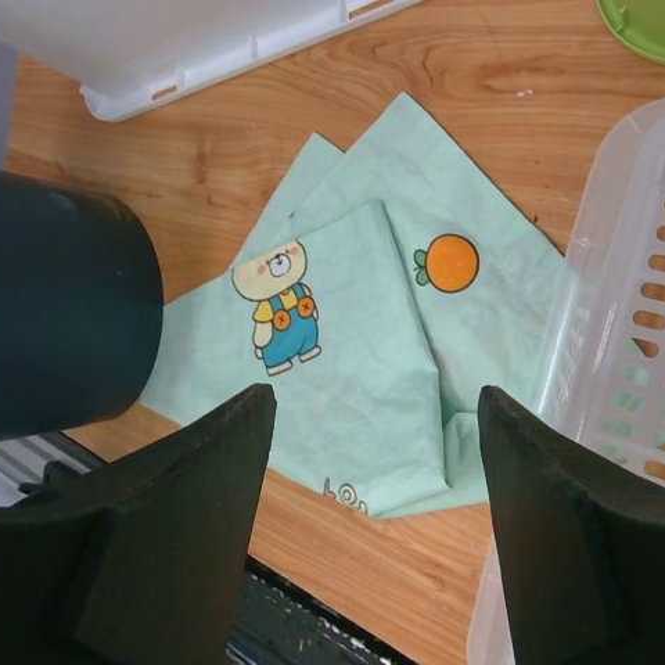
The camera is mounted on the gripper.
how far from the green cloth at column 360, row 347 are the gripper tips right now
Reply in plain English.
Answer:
It's 200 millimetres.
